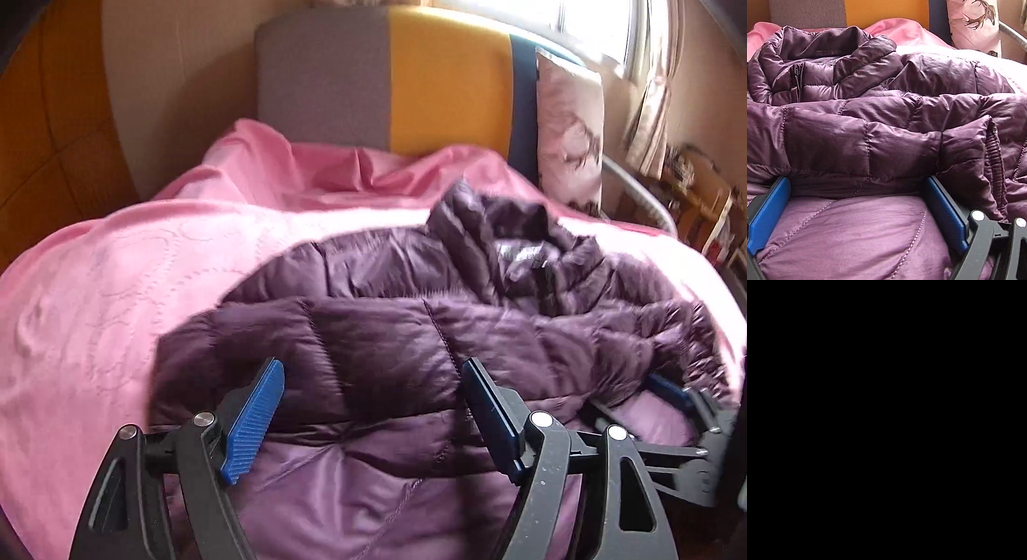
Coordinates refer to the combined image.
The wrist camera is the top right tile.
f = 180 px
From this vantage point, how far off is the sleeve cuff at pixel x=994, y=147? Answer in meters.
0.088

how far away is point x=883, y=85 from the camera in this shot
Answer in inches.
5.4

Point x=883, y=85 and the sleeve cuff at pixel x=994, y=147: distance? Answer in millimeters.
94

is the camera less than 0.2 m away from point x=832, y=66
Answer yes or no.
Yes.

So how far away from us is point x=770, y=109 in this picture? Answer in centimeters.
8.9

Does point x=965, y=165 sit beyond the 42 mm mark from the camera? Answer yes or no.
Yes.

